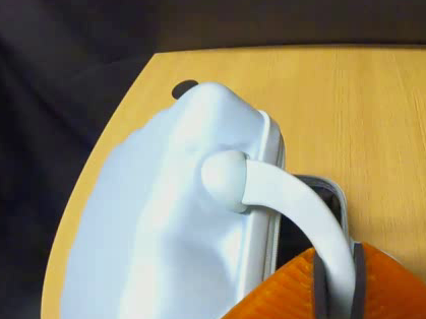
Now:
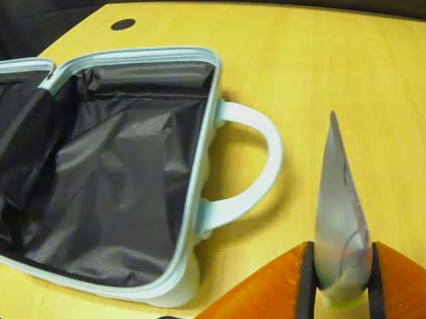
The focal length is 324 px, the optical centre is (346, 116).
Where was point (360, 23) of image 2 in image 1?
out of view
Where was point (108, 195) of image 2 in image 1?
out of view
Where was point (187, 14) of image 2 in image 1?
[256, 66]
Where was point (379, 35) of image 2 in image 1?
out of view
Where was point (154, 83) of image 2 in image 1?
hidden
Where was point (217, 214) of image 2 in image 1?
out of view
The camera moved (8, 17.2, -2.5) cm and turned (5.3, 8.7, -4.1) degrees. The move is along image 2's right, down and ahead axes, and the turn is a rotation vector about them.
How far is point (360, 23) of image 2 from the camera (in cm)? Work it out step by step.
In image 1: out of view, so can't triangulate
Depth ≈ 65.2 cm
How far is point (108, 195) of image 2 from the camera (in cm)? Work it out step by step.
In image 1: out of view, so can't triangulate
Depth ≈ 24.3 cm
